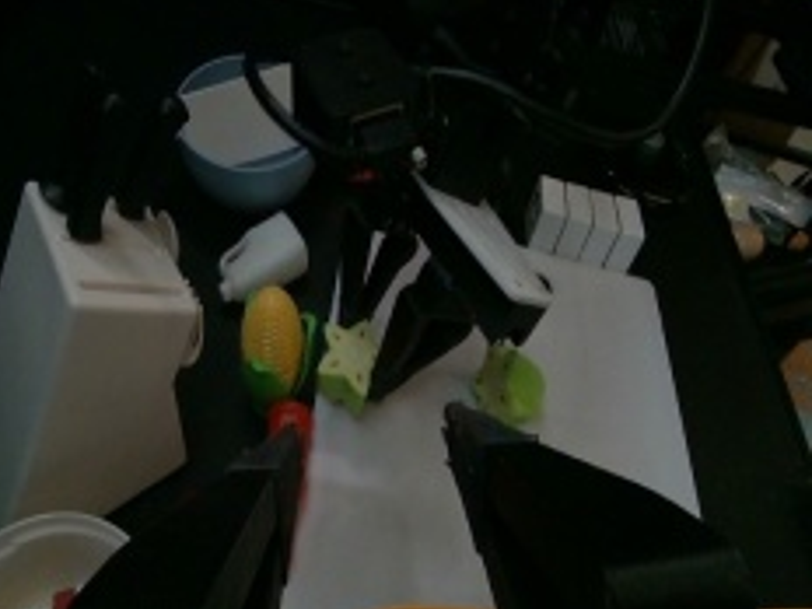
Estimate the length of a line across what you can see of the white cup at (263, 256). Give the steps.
Real span ≈ 6.1 cm
Edge pixels: (224, 277), (299, 239)
Span in the image = √((299 - 224)² + (277 - 239)²) = 84 px
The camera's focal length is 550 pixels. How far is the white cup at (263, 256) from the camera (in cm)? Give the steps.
Distance = focal length · real span / span in the image = 550 · 6.1 / 84 = 39.9 cm
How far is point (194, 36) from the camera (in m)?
0.58
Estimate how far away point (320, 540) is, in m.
0.35
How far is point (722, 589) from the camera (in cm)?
7.2
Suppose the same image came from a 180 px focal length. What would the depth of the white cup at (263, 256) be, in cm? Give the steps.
Distance = focal length · real span / span in the image = 180 · 6.1 / 84 = 13.1 cm
